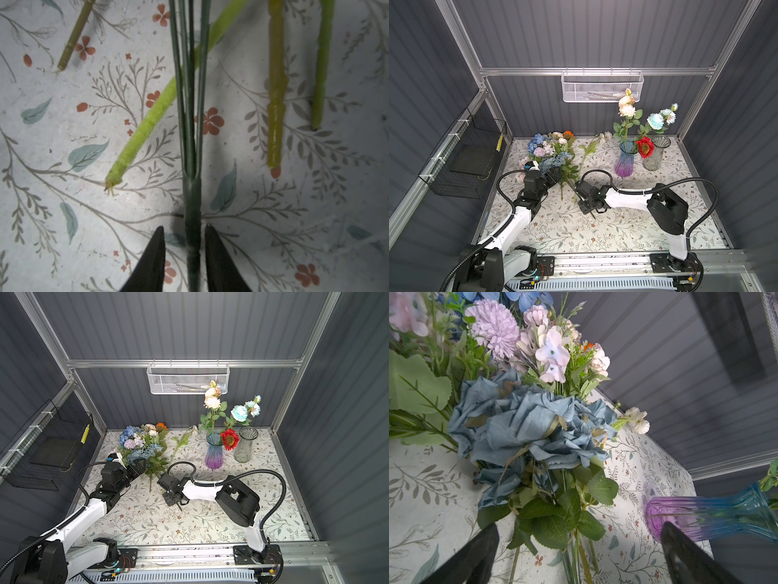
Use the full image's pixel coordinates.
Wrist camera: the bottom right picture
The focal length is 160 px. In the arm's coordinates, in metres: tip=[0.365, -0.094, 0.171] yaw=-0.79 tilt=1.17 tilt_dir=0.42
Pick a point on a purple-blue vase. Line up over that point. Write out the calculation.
Purple-blue vase: pixel (711, 517)
Going straight down, the gripper lands at: (492, 542)
Offset right in the picture ≈ 0.360 m
Offset up in the picture ≈ 0.041 m
Picture right, in the arm's axes = (cos(yaw), sin(yaw)) = (cos(-0.79), sin(-0.79)) = (0.704, -0.710)
Picture up, in the arm's axes = (-sin(yaw), cos(yaw)) = (0.710, 0.704)
Move = offset right × picture right + offset up × picture up = 0.360 × (0.704, -0.710) + 0.041 × (0.710, 0.704) = (0.283, -0.227) m
New position = tip + move = (0.365, -0.094) + (0.283, -0.227) = (0.648, -0.321) m
Length of the move = √(0.283² + (-0.227)²) = 0.363 m
Lined up before the move (within 0.02 m)? 0.363 ≥ 0.02, so no
